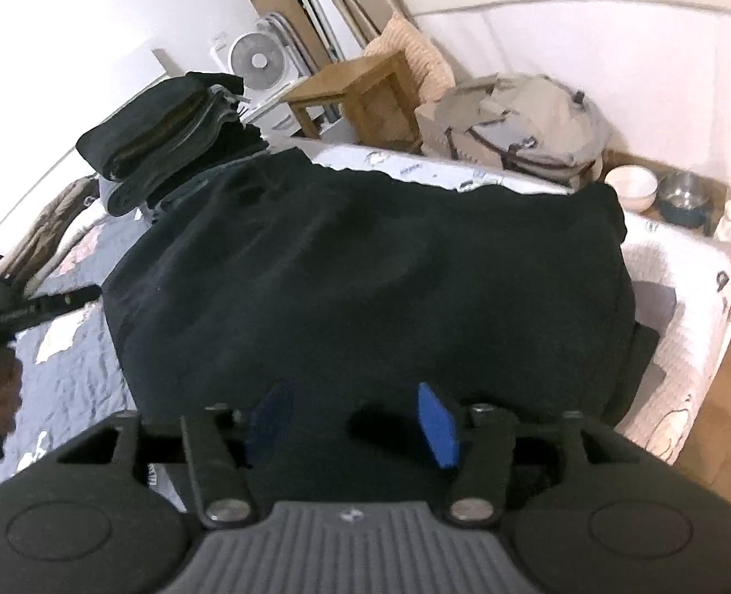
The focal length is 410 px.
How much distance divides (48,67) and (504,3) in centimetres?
180.2

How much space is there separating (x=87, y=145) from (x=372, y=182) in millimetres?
716

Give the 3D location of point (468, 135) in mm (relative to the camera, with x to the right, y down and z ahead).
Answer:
(239, -371, 887)

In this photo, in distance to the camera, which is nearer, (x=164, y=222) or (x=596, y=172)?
(x=164, y=222)

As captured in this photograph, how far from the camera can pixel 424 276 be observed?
0.799ft

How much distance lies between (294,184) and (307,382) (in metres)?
0.307

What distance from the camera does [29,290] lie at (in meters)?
1.195

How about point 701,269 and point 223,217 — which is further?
point 223,217

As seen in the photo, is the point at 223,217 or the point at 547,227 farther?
the point at 223,217

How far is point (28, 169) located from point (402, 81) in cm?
158.9

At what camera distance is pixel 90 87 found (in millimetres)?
1344

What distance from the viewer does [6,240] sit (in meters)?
1.315

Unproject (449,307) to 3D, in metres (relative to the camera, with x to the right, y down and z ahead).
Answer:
(0.045, 0.005, 0.218)

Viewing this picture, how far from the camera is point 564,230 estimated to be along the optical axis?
0.228 meters

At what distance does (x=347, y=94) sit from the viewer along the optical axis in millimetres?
1009

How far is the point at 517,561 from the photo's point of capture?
0.045 meters

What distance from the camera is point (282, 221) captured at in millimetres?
361

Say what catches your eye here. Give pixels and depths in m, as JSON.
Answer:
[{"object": "grey bag", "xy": [528, 122], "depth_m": 0.809}, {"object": "black garment", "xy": [367, 273], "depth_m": 0.265}, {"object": "white fan", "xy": [258, 62], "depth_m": 1.483}, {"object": "wooden stool", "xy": [355, 89], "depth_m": 1.016}, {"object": "metal bowl", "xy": [684, 194], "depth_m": 0.768}, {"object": "white bowl", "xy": [631, 187], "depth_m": 0.855}]
